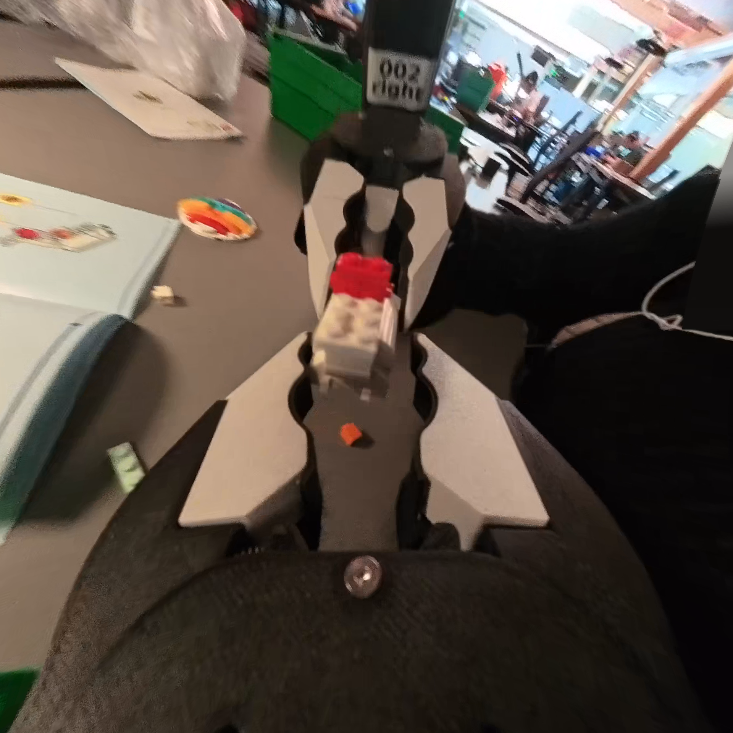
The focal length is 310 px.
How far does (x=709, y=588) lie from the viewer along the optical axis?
12.9 centimetres

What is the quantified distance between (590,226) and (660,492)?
243 millimetres

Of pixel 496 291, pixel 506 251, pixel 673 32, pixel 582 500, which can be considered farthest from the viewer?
pixel 673 32

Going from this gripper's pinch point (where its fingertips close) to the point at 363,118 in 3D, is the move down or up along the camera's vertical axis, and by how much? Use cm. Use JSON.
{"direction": "up", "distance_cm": 14.2}

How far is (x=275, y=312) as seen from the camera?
24.2cm

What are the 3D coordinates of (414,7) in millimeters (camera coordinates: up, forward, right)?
(176, 150, 23)

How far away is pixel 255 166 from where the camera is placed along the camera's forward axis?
386 millimetres

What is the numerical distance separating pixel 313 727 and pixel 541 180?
8.280ft

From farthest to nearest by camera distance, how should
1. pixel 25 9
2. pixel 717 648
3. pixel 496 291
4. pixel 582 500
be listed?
pixel 25 9
pixel 496 291
pixel 717 648
pixel 582 500

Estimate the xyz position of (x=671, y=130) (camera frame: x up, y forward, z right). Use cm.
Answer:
(331.3, 432.1, 428.4)

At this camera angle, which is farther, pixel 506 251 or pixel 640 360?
pixel 506 251

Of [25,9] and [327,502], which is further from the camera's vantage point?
[25,9]

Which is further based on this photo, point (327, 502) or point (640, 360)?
point (640, 360)

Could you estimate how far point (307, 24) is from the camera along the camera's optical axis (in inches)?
130.27

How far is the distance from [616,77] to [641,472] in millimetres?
6561

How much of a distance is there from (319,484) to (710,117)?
286.12 inches

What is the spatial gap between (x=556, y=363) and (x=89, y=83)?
589mm

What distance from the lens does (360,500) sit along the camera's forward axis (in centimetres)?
17.5

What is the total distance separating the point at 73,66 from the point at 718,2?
6.527 meters

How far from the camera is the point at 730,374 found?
159mm

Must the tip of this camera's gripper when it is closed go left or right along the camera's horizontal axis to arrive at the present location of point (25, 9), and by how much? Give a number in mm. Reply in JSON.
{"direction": "left", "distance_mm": 410}

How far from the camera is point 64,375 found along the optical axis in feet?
0.454

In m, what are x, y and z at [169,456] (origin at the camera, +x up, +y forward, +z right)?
(-0.022, 0.075, -0.048)

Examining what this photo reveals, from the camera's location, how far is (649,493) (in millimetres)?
158

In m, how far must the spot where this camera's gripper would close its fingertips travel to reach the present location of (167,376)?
0.121

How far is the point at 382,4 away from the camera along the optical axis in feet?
0.495

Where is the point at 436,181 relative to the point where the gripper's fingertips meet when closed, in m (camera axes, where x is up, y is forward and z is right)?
(0.093, 0.028, 0.041)
